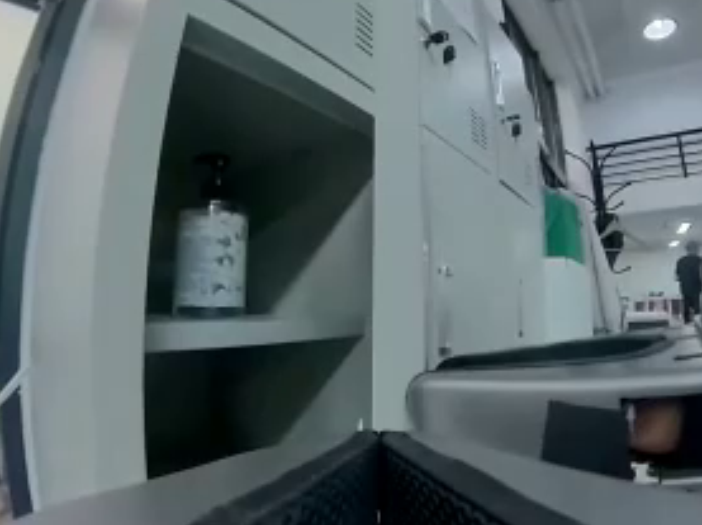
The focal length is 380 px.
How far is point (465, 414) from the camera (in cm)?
11.1
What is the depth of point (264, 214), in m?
0.573
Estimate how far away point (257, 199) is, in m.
0.590
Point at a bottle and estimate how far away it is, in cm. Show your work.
Location: (211, 229)
Endpoints: (178, 233), (246, 236)
Size in the image = sqrt((246 - 178)^2 + (236 - 233)^2) = 68 px
Real size ≈ 6.7 cm
Distance from the camera = focal length * real size / size in the image = 380 * 6.7 / 68 = 37.4 cm
